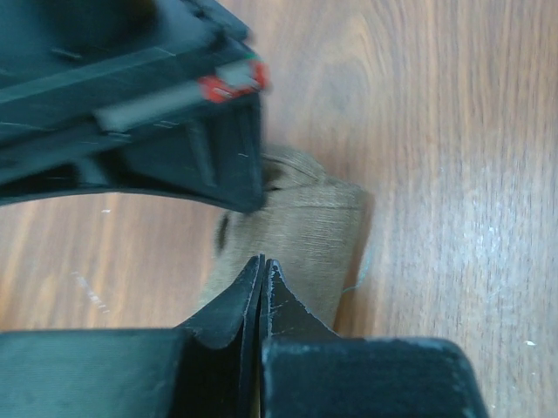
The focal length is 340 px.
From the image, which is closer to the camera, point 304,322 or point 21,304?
point 304,322

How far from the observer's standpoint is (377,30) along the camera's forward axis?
0.20 m

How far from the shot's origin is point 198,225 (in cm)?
22.1

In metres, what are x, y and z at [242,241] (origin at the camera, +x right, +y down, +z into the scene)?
(-0.024, 0.017, 0.199)

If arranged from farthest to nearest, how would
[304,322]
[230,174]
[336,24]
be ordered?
1. [336,24]
2. [230,174]
3. [304,322]

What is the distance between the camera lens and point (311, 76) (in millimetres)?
212

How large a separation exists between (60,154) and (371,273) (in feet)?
0.49

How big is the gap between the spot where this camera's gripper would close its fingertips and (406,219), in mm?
82

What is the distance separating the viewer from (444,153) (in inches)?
7.07

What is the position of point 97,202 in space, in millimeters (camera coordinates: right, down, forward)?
(-141, -7, 253)

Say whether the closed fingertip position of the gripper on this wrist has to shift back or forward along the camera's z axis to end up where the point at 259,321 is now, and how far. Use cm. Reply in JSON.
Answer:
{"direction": "back", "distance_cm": 6.5}

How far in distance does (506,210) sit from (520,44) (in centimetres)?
8.9

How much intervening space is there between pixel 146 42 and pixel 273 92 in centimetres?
13.7

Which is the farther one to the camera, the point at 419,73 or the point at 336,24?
the point at 336,24

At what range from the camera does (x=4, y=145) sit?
0.295 feet

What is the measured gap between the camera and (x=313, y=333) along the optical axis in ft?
0.24

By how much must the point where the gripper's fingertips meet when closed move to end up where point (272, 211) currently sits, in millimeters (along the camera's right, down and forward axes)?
(1, -25, 43)

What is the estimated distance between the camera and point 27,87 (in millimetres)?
79

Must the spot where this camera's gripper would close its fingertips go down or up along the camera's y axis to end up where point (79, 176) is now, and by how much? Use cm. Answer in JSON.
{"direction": "up", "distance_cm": 3.6}

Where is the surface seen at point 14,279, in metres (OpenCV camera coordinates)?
(-0.216, 0.055, 0.269)

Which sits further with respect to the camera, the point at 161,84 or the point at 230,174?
the point at 230,174

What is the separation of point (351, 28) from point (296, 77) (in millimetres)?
45

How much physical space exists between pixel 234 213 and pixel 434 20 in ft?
0.53

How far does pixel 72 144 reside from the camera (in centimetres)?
9.8

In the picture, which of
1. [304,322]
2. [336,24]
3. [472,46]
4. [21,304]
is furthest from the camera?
[21,304]

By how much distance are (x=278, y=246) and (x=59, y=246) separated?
0.602ft

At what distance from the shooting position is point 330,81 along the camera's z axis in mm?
208
